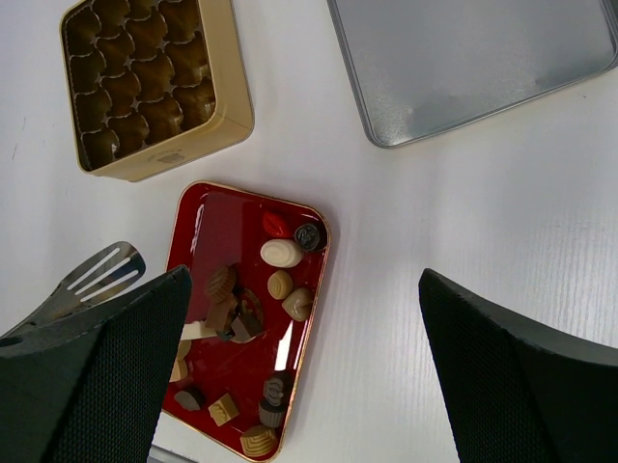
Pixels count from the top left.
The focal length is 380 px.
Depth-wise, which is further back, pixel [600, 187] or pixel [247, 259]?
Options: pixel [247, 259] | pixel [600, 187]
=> pixel [247, 259]
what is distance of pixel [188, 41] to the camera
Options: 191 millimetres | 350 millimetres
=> 350 millimetres
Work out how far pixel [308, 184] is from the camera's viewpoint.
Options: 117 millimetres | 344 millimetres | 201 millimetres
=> 344 millimetres
